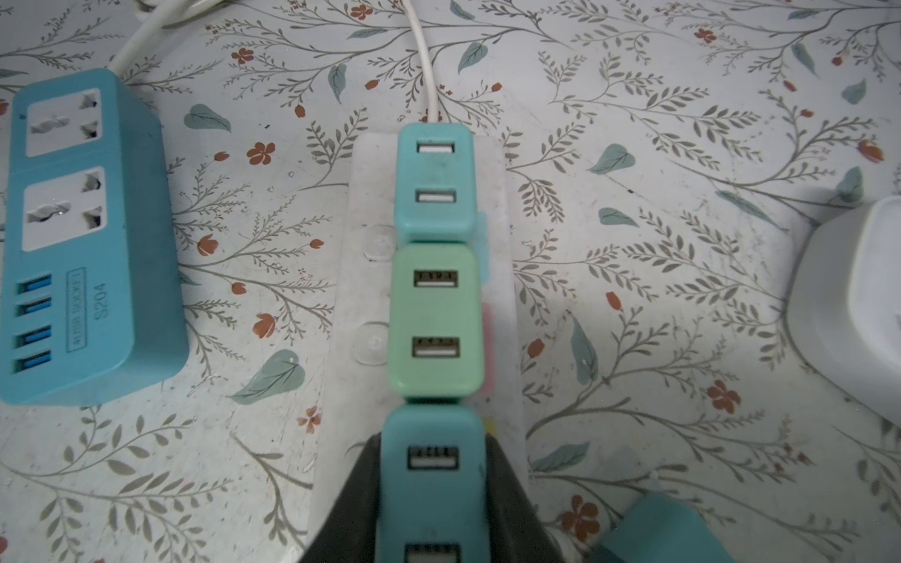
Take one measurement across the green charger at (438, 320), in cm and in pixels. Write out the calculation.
Physical span ≈ 2.5 cm
Edges: (390, 320), (481, 320)
Span in the image = 481 − 390 = 91 px
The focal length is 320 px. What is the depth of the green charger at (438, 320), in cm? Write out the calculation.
Distance = focal length × physical span ÷ span in the image = 320 × 2.5 ÷ 91 = 8.8 cm
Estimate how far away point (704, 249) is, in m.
0.180
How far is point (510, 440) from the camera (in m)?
0.118
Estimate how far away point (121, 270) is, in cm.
13.4
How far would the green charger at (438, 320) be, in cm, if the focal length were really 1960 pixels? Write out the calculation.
Distance = focal length × physical span ÷ span in the image = 1960 × 2.5 ÷ 91 = 53.8 cm
